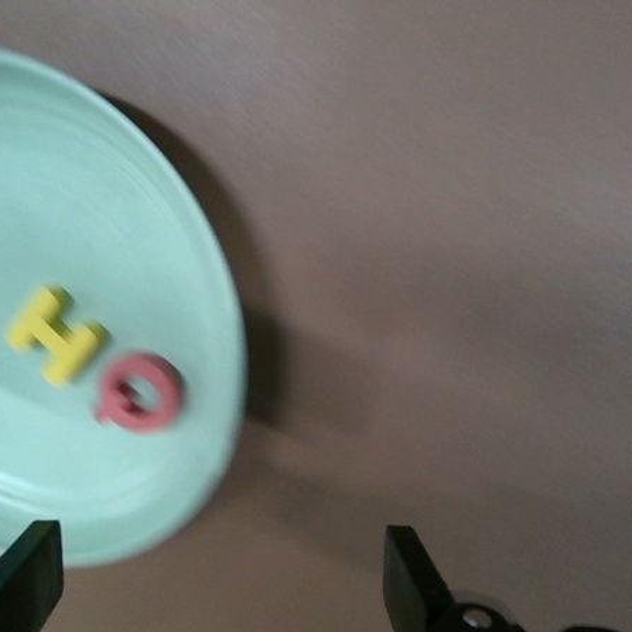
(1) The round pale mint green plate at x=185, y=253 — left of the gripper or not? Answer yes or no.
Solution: yes
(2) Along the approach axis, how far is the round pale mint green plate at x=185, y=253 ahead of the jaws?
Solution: Around 42 mm to go.
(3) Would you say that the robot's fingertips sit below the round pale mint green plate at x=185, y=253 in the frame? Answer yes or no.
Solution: Yes.
